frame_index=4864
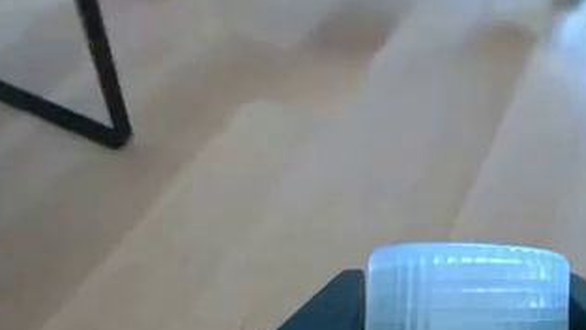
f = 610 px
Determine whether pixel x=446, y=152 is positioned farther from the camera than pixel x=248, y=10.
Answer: no
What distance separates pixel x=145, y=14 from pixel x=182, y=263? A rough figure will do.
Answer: 0.19 m or so.
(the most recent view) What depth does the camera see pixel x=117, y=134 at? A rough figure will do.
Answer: It's about 0.34 m away.
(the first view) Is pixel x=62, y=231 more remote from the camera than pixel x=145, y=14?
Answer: no
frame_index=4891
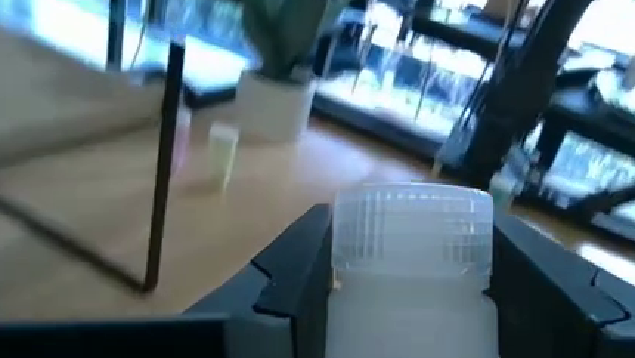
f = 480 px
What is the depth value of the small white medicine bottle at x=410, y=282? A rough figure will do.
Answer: That's 0.08 m.
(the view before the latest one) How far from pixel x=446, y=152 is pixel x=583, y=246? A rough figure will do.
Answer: The distance is about 0.09 m.
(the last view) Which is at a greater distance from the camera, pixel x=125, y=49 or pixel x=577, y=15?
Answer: Pixel x=125, y=49 is the farther one.
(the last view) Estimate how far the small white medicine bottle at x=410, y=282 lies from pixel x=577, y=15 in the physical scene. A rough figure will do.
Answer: 0.52 m or so.
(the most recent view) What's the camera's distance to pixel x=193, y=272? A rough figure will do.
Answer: 0.38 m.
